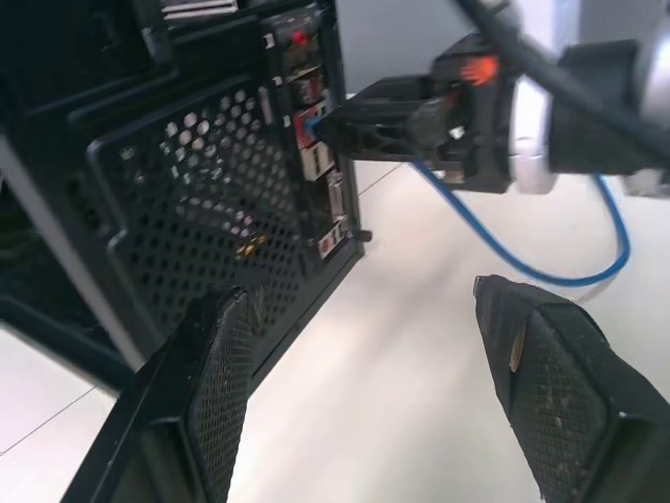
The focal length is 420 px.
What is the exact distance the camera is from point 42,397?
26.2 cm

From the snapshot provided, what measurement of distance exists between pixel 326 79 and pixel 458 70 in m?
0.111

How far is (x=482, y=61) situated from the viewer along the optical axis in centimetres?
14.5

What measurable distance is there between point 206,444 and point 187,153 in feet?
0.448

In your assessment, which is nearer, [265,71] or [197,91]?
[197,91]

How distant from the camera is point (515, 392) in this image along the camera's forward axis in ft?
0.261

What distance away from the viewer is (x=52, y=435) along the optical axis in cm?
23.9

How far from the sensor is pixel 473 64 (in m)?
0.148

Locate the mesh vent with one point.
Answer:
(210, 221)

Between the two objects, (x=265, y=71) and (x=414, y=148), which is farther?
(x=265, y=71)

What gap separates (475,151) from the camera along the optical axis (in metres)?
0.161

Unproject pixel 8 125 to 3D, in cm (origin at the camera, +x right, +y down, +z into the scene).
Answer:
(-9.4, -3.8, 11.8)

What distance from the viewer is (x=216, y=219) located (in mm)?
195

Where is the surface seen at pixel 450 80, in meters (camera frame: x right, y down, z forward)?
(0.045, -0.068, 0.159)

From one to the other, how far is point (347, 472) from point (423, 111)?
16.8 centimetres

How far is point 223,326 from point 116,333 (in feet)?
0.367

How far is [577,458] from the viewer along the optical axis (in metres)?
0.062
